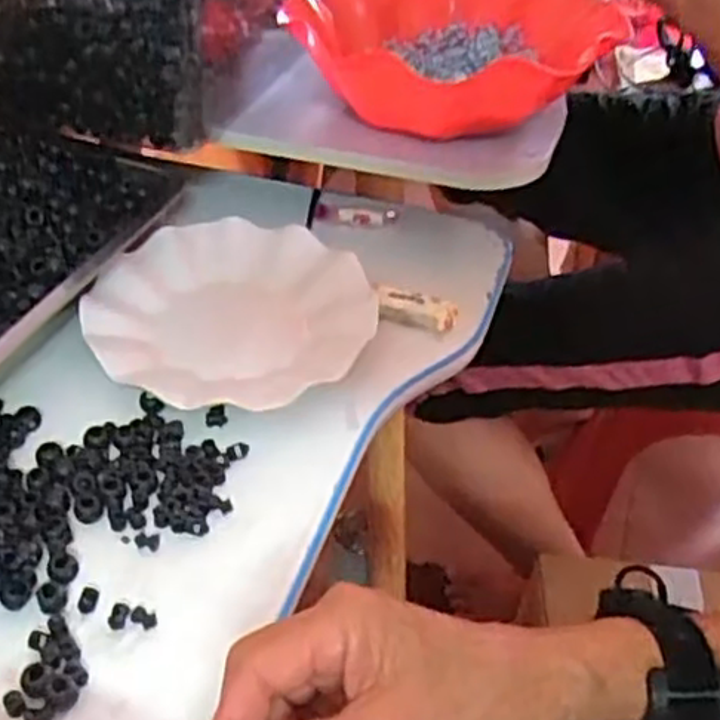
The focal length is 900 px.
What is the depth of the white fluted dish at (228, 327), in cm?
58.3
